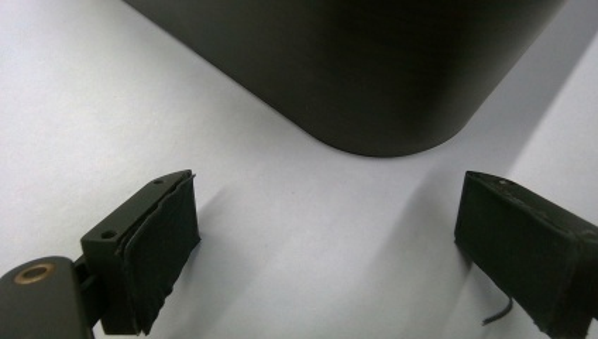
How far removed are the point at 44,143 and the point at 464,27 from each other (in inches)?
5.30

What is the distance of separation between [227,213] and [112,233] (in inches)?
1.74

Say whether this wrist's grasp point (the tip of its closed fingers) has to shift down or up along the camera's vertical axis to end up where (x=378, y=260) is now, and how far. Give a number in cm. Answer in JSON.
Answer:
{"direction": "down", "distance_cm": 1.9}

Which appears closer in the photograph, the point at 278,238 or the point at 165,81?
the point at 278,238

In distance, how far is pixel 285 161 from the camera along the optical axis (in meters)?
0.12

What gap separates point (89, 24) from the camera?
15.0 centimetres

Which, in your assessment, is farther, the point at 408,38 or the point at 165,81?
the point at 165,81

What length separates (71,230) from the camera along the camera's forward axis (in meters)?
0.09

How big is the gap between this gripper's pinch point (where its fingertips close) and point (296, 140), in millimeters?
22

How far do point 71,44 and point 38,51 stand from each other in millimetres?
14

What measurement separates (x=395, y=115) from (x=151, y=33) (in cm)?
12.5

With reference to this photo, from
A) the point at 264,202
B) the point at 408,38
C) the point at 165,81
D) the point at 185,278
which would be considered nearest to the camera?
the point at 408,38

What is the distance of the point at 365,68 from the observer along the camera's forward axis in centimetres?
7.8

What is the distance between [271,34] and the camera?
0.09 m

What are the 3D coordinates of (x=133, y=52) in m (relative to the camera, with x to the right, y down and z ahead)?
(-0.077, -0.054, 0.141)

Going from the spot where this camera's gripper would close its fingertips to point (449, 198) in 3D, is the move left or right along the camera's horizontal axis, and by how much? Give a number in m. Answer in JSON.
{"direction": "right", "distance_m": 0.038}

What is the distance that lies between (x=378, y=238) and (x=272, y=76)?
0.211 feet

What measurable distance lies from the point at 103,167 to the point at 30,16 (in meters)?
0.11

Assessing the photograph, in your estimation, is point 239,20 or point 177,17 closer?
point 239,20

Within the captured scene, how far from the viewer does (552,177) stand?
101 mm

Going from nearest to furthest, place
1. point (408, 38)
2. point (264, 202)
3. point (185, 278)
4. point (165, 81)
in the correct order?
point (408, 38) < point (185, 278) < point (264, 202) < point (165, 81)

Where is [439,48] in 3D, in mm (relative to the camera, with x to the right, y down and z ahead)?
(32, -27, 69)

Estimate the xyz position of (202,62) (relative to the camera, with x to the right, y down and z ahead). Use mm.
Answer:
(-44, -48, 138)

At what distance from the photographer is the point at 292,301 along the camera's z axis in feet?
0.31

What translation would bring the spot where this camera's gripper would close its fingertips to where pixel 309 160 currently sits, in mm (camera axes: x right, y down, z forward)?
(-6, -11, 2)

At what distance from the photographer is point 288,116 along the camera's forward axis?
121 mm

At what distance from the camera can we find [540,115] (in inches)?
4.89
